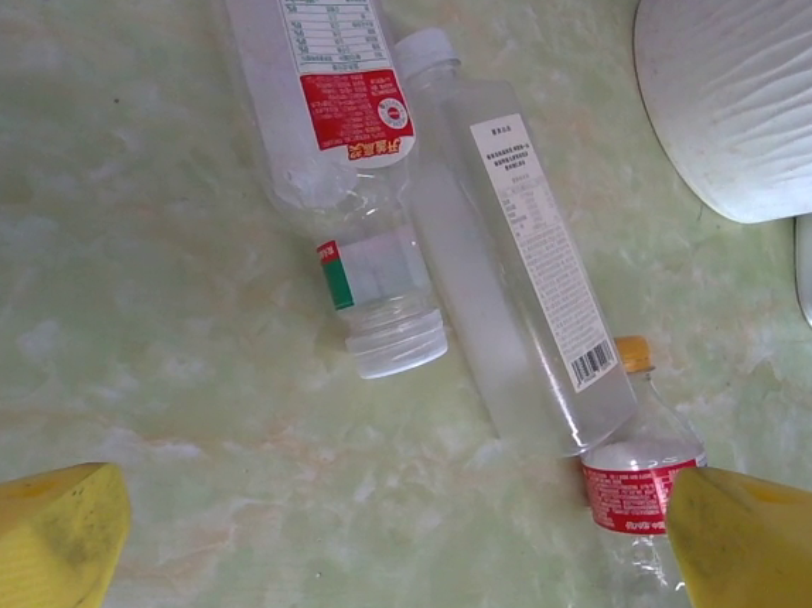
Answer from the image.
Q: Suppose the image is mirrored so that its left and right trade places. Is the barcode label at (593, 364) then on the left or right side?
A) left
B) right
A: A)
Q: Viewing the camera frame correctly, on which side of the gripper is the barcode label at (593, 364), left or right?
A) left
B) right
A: B)
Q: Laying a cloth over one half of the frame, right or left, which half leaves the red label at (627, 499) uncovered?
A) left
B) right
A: A)
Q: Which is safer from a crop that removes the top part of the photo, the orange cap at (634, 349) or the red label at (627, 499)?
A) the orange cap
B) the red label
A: B)
